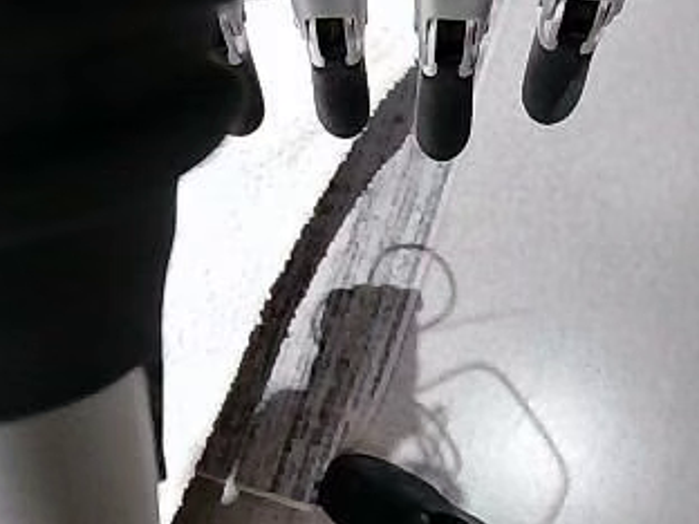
Estimate the distance between the camera and the point at column 637, row 312. Measure in inches. Leave out the unit.
23.9
For this image, determine the depth of the point at column 63, row 448. Measure in inches. Leave out the unit.
2.7
How far into the scene is the point at column 261, row 446, counting from the camera? Measure in inches. Leave out the unit.
23.2
